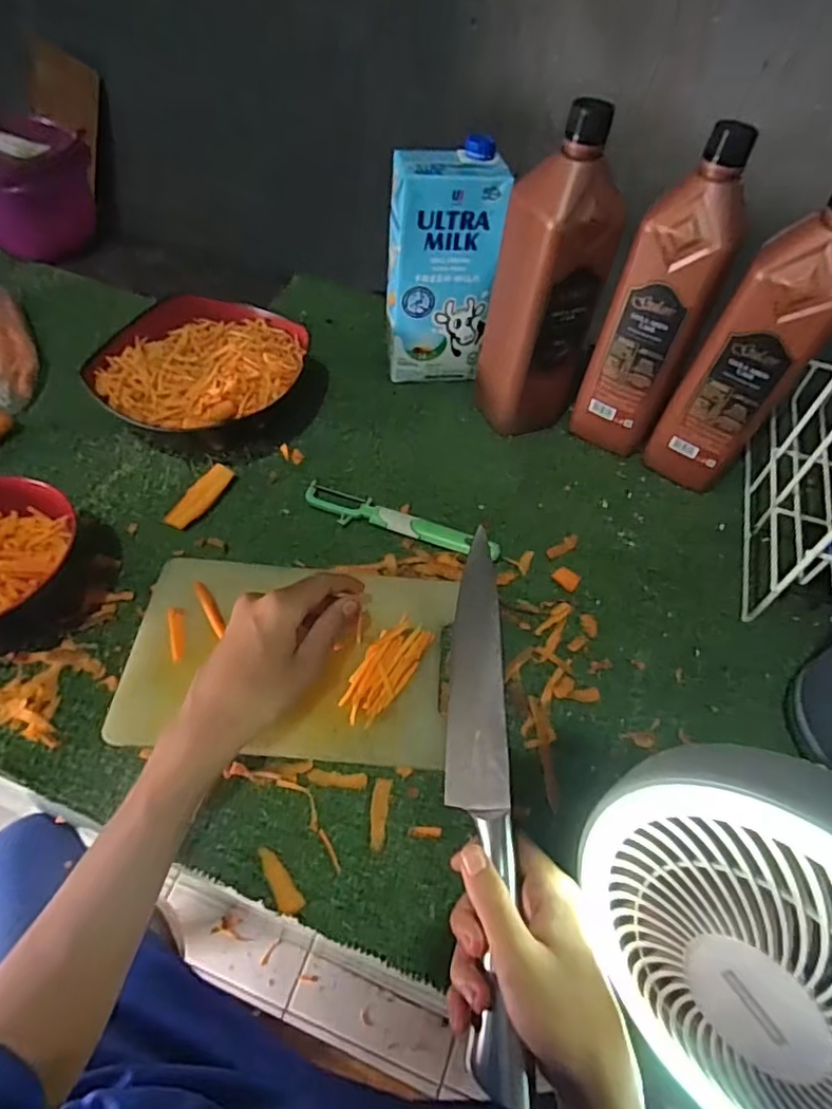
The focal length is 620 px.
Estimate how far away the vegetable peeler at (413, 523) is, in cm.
52.4
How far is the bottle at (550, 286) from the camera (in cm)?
52.6
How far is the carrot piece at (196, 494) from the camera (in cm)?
53.4
